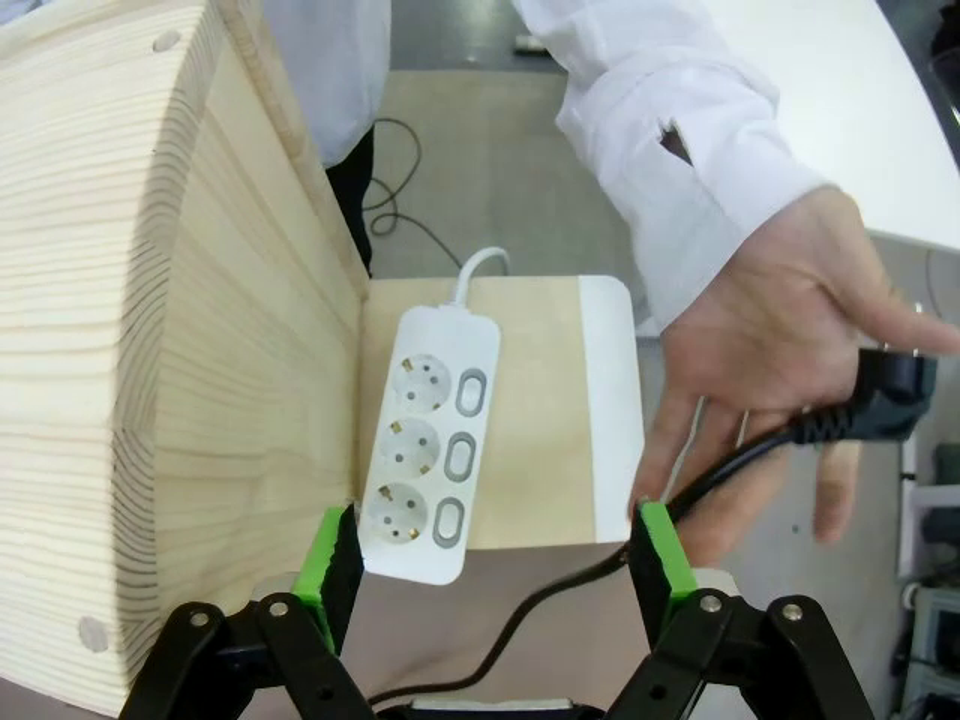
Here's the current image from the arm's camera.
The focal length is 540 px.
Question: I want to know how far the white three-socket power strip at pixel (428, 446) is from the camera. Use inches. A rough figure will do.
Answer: I'd say 13 inches.

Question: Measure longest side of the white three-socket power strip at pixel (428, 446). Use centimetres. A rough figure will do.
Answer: It's about 18 centimetres long.

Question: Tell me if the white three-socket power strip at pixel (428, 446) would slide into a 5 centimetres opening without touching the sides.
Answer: nope

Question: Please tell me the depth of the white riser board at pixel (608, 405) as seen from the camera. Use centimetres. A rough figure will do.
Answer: Estimated at 38 centimetres.

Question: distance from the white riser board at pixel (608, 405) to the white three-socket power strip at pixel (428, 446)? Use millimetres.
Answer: I get 134 millimetres.

